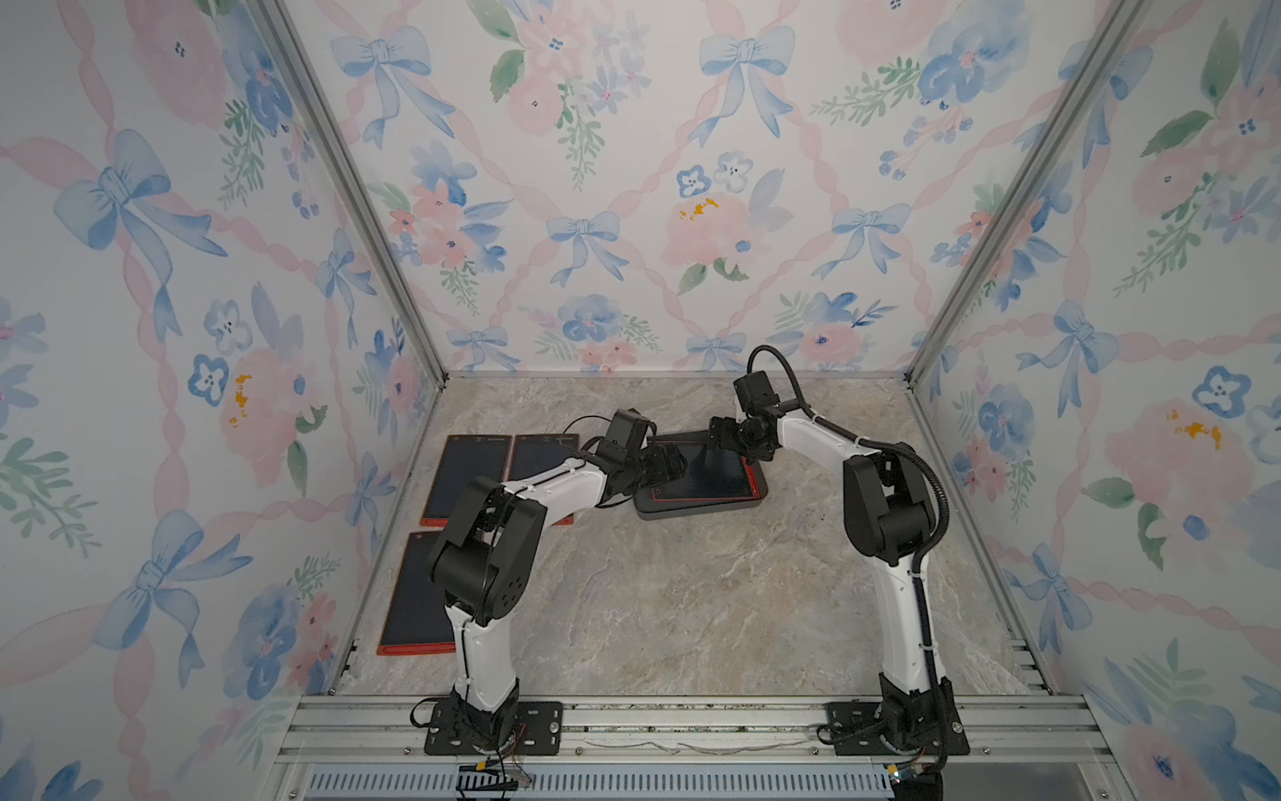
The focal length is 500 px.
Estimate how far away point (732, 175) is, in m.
0.903
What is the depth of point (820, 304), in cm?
111.4
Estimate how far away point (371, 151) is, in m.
0.858
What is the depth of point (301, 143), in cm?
78.7
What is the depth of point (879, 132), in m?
0.845
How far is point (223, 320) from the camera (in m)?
0.618
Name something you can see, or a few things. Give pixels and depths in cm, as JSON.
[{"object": "aluminium base rail frame", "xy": [599, 732], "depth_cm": 76.7}, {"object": "dark grey storage box", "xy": [642, 502], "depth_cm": 99.0}, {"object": "grey slotted cable duct", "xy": [315, 779], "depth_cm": 72.0}]
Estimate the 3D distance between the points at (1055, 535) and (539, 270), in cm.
106.7
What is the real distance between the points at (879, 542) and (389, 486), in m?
0.941
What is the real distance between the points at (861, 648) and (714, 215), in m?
0.817
